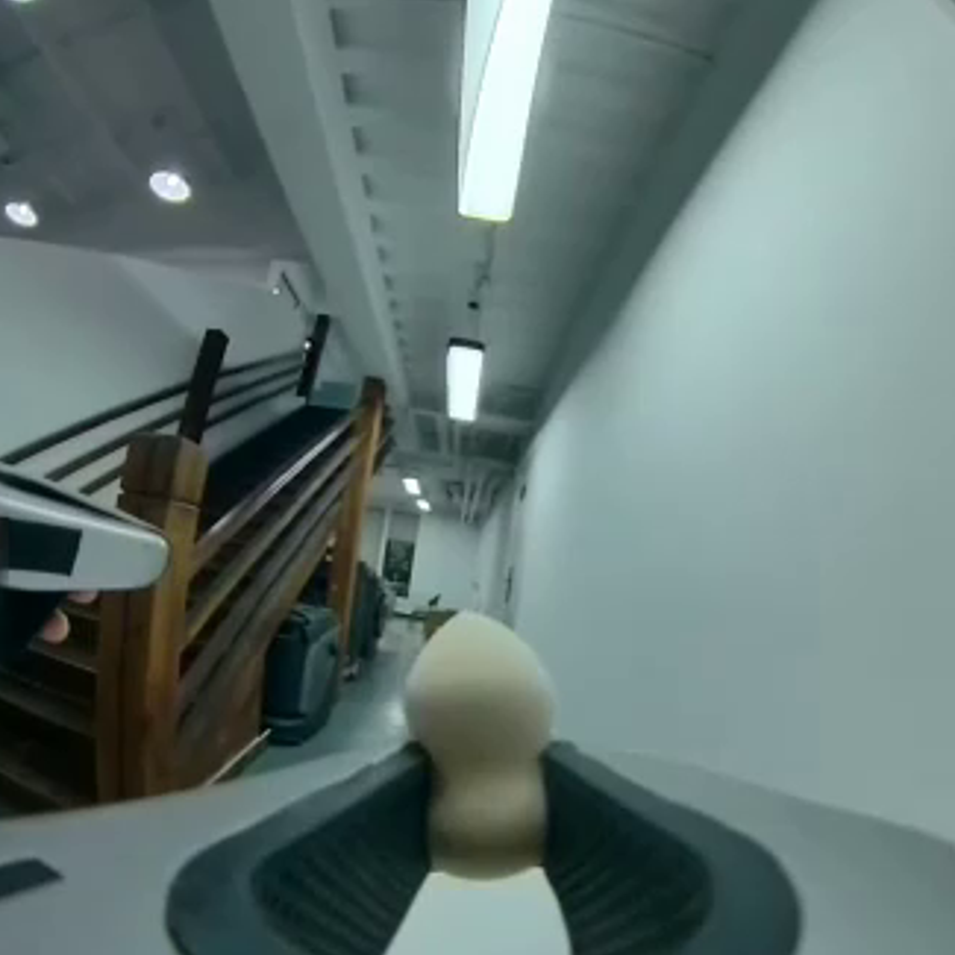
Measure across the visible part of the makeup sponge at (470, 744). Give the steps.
Real size ≈ 3.1 cm
Edges: (418, 744), (548, 744)
Apparent size = 548 - 418 = 130 px
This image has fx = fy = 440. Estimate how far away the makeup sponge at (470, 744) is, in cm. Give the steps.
Depth = focal length · real size / apparent size = 440 · 3.1 / 130 = 10.5 cm
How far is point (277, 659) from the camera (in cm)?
211.9
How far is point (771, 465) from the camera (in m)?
0.657
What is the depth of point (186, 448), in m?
0.965
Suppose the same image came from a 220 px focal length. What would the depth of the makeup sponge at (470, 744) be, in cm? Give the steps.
Depth = focal length · real size / apparent size = 220 · 3.1 / 130 = 5.2 cm
